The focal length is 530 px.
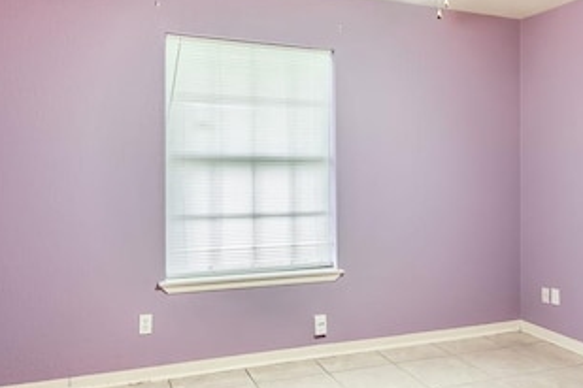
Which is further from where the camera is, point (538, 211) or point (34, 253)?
point (538, 211)

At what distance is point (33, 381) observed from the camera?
120 inches

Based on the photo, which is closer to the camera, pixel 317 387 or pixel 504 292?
pixel 317 387

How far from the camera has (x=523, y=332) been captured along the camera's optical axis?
4.01 metres

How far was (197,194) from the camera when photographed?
3.30m

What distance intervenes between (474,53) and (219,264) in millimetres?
2397

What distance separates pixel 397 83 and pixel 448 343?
1.89 metres

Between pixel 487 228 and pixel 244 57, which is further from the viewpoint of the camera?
pixel 487 228

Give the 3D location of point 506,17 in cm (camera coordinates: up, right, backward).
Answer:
(137, 167, -393)

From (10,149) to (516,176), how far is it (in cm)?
341

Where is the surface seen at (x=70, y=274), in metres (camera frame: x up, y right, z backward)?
(-0.43, -1.20, -3.09)

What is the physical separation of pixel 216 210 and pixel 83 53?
1.16 metres

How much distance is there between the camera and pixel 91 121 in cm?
309

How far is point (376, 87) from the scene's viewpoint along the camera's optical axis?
3.63 m

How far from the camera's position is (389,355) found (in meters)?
3.59

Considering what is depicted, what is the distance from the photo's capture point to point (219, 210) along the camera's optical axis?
11.0 feet

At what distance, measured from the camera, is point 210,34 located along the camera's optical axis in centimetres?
327

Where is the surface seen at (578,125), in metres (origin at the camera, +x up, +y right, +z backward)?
(0.48, 1.99, -3.51)

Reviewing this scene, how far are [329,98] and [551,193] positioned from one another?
1.78 metres

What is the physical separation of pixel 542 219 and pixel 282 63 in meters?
2.23

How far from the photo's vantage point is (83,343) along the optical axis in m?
3.13
